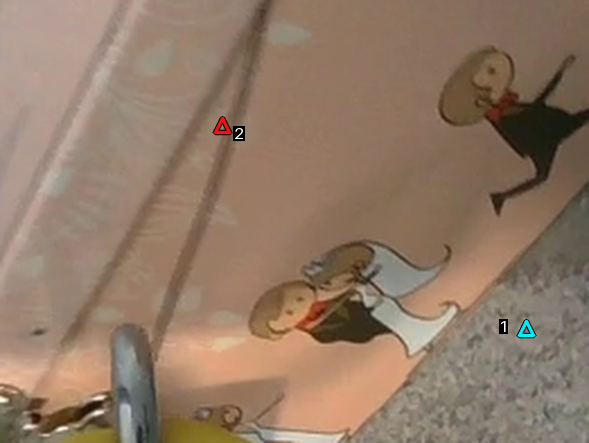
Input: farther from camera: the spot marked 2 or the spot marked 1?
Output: The spot marked 1.
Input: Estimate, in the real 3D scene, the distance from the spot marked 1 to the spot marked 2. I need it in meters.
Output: 0.069 meters.
